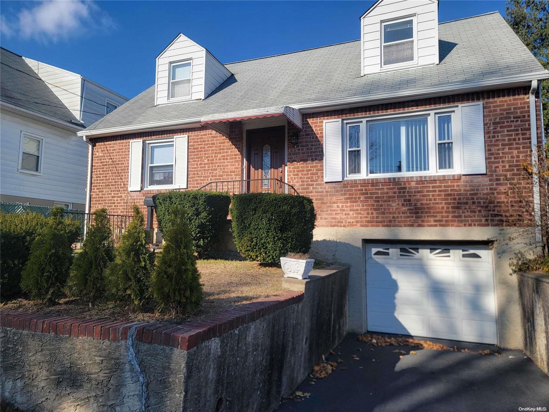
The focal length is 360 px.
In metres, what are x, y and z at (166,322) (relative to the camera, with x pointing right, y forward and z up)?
(-0.97, 3.22, -1.05)

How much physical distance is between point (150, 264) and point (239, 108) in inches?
249

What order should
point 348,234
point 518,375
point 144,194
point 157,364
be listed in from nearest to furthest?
point 157,364 → point 518,375 → point 348,234 → point 144,194

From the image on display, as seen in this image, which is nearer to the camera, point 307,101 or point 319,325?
point 319,325

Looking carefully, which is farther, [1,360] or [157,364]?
[1,360]

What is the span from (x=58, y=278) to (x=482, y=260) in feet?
24.1

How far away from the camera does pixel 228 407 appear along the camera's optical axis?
3.29 meters

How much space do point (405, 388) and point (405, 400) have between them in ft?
1.19

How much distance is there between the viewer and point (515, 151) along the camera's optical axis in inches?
272

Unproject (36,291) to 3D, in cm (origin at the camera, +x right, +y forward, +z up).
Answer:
(-270, 407, -97)

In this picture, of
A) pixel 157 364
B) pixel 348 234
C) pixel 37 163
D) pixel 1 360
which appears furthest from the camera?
pixel 37 163

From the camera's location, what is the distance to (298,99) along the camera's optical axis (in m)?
8.75

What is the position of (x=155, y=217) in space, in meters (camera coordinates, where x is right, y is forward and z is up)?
(-3.29, 9.89, -0.32)

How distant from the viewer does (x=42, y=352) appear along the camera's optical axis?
345 cm

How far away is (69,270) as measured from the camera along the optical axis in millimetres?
4285

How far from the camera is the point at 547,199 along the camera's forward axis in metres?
6.24

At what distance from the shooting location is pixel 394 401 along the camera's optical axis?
4805 millimetres

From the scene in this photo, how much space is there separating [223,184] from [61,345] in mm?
6386

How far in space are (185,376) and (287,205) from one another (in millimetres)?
4363

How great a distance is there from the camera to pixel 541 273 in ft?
19.9

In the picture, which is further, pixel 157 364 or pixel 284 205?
pixel 284 205

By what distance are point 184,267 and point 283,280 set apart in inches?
81.2

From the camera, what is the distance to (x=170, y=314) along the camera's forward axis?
136 inches
